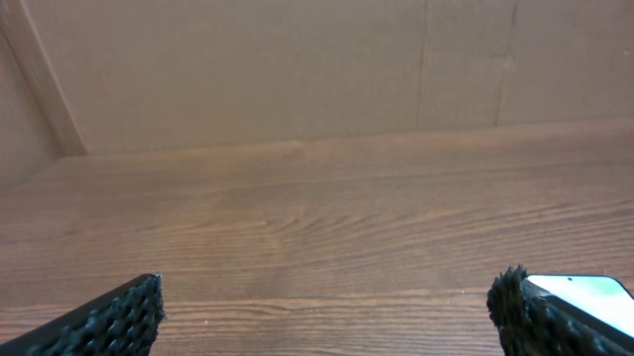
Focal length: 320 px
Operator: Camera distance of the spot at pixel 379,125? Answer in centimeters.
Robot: About 61.3 centimeters.
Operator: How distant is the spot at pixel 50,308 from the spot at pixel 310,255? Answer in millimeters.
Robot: It's about 268 millimeters.
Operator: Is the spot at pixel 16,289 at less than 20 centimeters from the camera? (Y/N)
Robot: N.
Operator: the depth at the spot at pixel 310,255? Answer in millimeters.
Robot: Roughly 352 millimeters.
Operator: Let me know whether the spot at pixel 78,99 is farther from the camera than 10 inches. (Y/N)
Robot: Y.
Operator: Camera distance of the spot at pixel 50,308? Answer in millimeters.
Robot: Somewhere near 321 millimeters.
